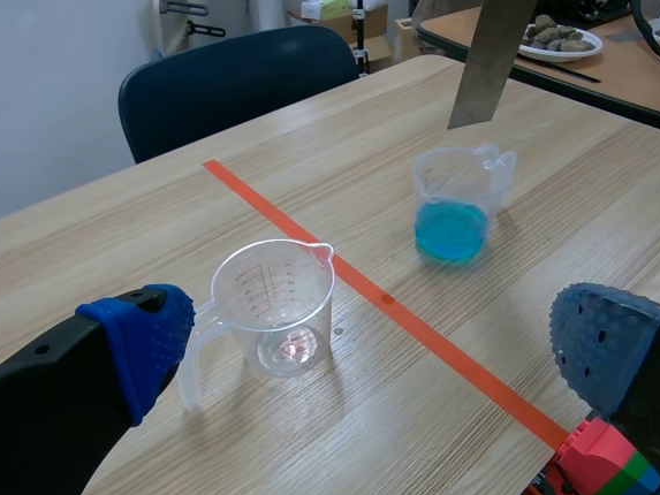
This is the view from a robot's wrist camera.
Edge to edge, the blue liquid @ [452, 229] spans 7 cm.
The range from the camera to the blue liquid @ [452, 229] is 44 cm.
